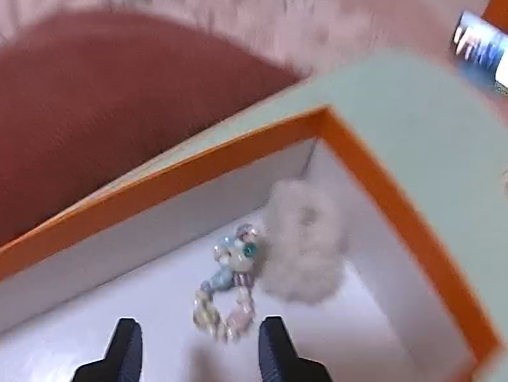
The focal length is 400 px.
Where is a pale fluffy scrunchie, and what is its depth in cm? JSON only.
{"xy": [303, 267], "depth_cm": 17.9}
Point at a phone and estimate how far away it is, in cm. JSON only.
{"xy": [493, 56], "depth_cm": 48.6}
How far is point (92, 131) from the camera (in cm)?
21.6
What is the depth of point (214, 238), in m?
0.202
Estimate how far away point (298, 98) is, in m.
0.248
